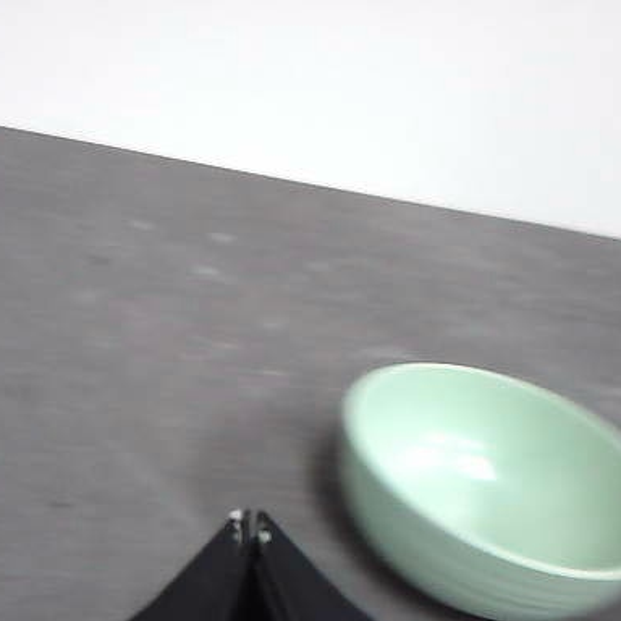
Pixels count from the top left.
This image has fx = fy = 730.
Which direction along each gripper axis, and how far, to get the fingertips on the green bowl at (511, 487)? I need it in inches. right 5.1 inches, down 4.0 inches, forward 8.2 inches
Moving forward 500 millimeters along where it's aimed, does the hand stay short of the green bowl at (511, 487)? no
